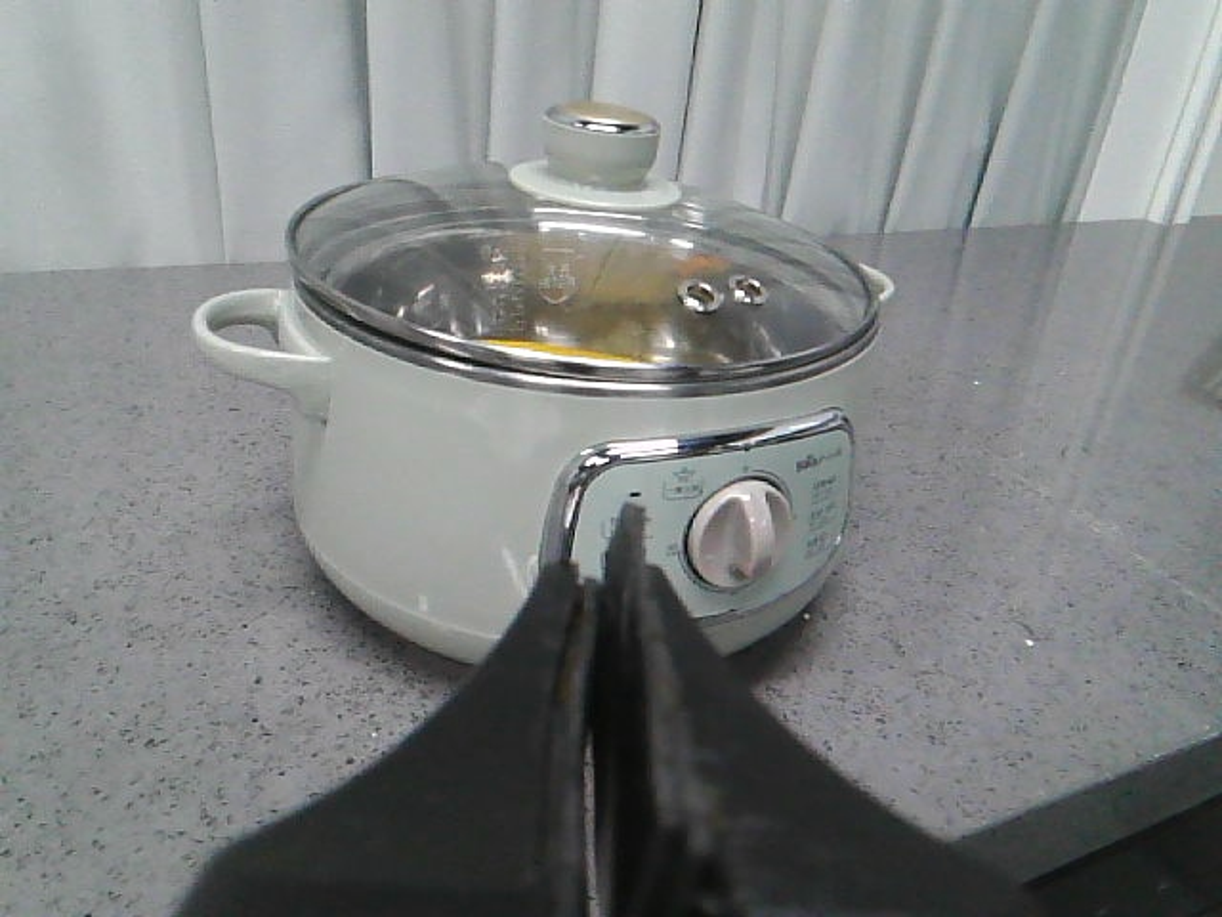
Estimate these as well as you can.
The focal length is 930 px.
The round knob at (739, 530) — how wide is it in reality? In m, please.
About 0.039 m
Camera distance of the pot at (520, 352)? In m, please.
About 0.290 m
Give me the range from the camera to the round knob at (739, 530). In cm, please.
About 30.6 cm
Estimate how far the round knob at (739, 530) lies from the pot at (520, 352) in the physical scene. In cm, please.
About 9.2 cm
